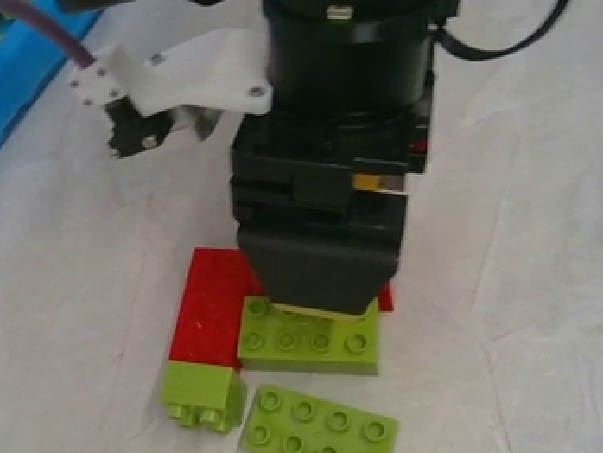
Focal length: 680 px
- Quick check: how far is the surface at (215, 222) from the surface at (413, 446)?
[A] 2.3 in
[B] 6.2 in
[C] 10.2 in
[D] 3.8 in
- [B]
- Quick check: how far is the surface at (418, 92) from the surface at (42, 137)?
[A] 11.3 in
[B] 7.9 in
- [A]
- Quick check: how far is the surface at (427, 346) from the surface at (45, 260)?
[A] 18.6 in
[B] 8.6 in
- [B]
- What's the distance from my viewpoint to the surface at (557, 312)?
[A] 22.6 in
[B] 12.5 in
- [B]
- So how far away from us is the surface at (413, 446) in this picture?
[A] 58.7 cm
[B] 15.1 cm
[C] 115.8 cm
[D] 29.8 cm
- [D]
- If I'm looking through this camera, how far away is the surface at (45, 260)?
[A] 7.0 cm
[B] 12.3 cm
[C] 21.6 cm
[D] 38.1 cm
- [D]
